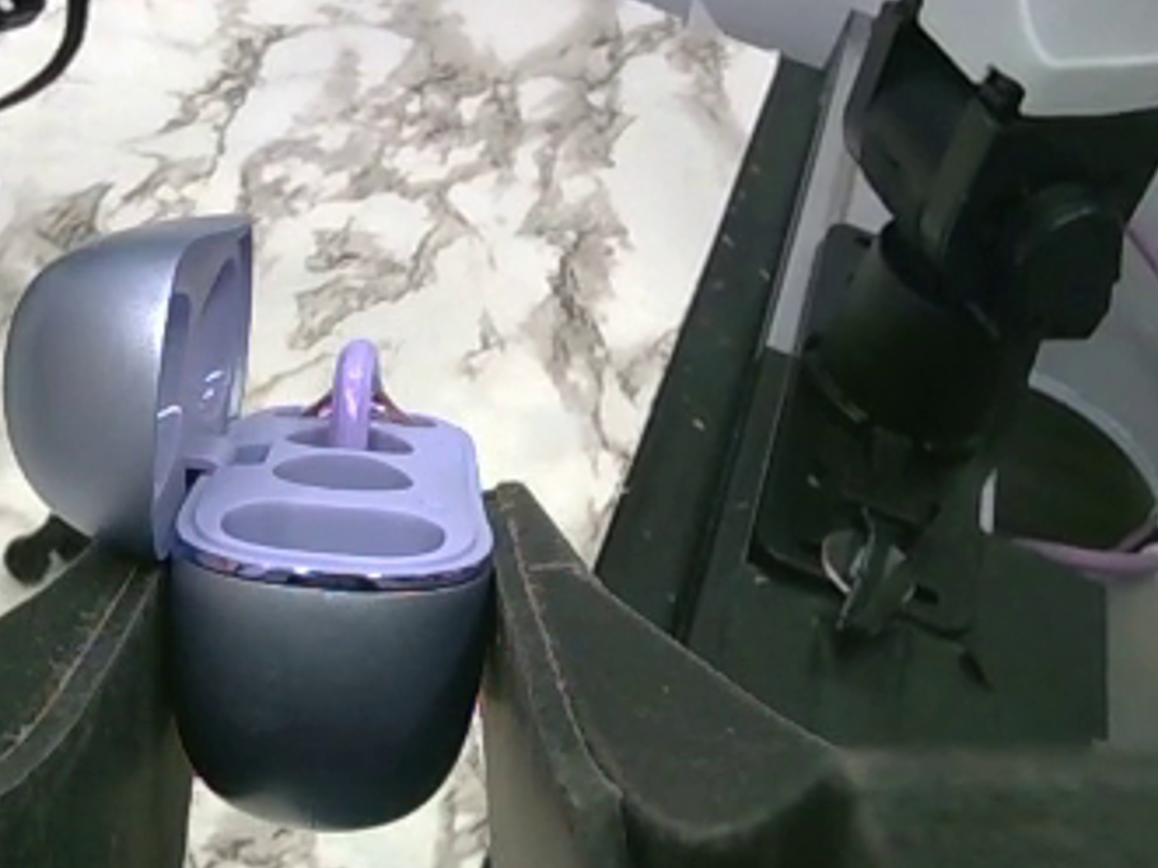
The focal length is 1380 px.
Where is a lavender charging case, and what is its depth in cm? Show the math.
Pixel: (334, 572)
Edges: (120, 236), (437, 784)
Size in the image = sqrt((437 - 120)^2 + (784 - 236)^2) = 633 px
Physical size ≈ 5.2 cm
Distance = focal length * physical size / size in the image = 1380 * 5.2 / 633 = 11.3 cm
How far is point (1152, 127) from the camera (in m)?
0.371
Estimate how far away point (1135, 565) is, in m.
0.446
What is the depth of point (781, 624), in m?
0.404
